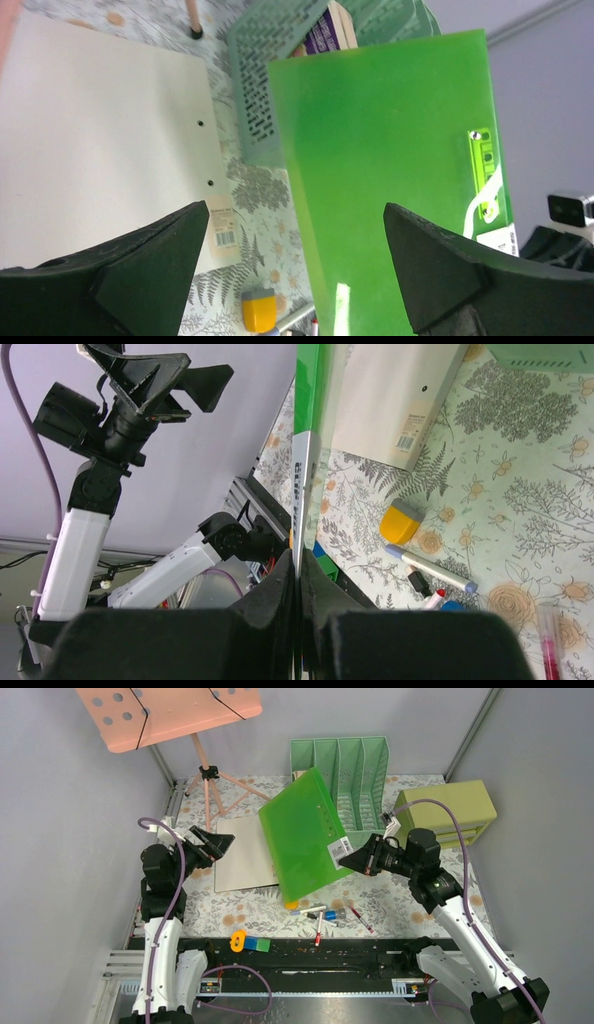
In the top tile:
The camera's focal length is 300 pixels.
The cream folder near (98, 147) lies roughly 28.6 cm from the fingertips.
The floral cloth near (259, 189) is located 34.2 cm from the end effector's fingertips.
